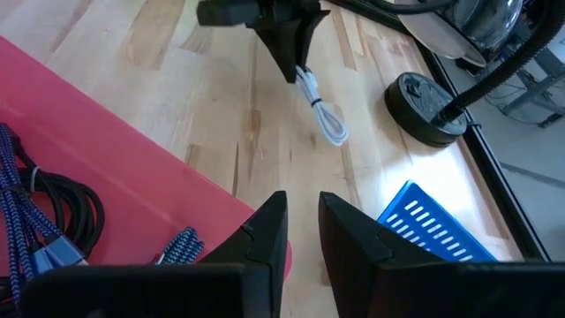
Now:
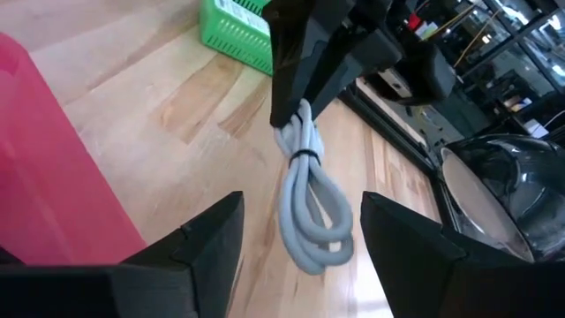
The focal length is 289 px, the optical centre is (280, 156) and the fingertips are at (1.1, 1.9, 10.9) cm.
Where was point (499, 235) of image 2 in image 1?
[457, 53]
